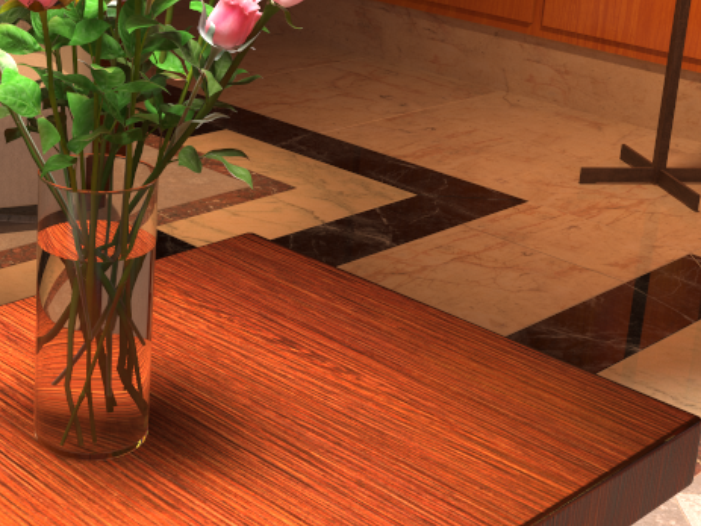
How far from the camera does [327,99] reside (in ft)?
15.9

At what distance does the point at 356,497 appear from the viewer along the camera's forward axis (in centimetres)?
135

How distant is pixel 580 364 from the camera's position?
9.71ft

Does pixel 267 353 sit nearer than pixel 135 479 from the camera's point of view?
No

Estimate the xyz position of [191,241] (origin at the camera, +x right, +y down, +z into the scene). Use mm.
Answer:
(-406, -53, 3423)

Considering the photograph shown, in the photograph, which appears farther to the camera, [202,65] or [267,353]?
[267,353]

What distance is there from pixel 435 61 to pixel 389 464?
13.4 ft

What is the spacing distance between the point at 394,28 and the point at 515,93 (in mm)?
623

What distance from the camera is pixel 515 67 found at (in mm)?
5124

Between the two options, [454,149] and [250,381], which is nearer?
[250,381]

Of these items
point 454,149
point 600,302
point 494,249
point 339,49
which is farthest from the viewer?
point 339,49

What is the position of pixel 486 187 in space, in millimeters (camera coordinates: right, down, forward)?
(403, -228, 4052)

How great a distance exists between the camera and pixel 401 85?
514cm

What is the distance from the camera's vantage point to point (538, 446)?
1483 mm

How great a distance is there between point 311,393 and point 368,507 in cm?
23

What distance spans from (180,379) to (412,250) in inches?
78.6

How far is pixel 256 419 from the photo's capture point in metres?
1.47

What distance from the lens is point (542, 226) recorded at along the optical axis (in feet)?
12.3

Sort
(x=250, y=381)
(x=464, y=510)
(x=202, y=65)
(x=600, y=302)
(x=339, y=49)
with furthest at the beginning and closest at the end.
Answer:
(x=339, y=49)
(x=600, y=302)
(x=250, y=381)
(x=464, y=510)
(x=202, y=65)

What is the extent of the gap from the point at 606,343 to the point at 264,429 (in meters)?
1.75

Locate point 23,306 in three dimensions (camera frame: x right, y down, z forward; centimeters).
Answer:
(-41, 6, 168)

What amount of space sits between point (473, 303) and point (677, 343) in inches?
18.0

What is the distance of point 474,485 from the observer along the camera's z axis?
1.39 metres
